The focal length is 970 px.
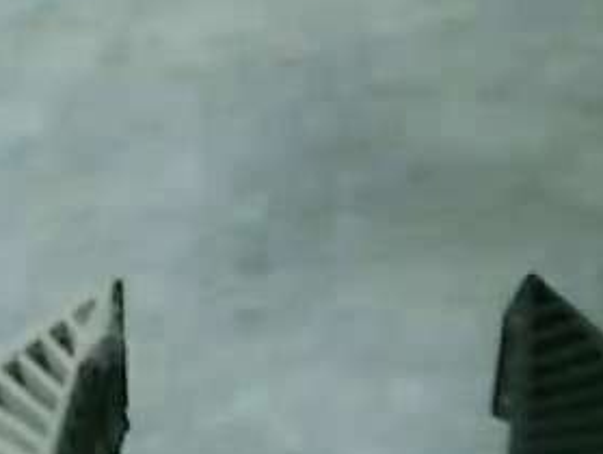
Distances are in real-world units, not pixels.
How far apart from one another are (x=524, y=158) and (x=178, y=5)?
81mm

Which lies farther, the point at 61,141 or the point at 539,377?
the point at 61,141

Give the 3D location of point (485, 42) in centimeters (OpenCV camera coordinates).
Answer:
(4.0, -4.0, 21.1)

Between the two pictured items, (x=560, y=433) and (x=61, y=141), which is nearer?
(x=560, y=433)

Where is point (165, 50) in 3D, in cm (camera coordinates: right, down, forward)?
(-2.9, -3.8, 20.5)

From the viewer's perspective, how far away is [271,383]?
20.8 centimetres

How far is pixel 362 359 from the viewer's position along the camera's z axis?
0.21 m

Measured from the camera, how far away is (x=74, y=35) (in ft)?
0.67

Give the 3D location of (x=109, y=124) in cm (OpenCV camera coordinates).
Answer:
(-4.1, -2.2, 20.4)

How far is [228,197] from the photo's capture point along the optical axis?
0.677 ft

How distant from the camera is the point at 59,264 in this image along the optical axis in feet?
0.67

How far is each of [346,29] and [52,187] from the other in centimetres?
7.1

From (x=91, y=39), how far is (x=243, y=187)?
4.5cm

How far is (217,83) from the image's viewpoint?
0.675 feet

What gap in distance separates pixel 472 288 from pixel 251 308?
0.05 m

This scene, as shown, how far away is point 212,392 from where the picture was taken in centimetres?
20.7

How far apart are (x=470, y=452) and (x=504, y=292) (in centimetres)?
3.4

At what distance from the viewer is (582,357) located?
0.11 meters

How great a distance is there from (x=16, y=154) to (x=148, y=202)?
30mm

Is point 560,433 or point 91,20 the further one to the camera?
point 91,20

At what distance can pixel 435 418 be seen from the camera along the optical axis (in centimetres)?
21.1
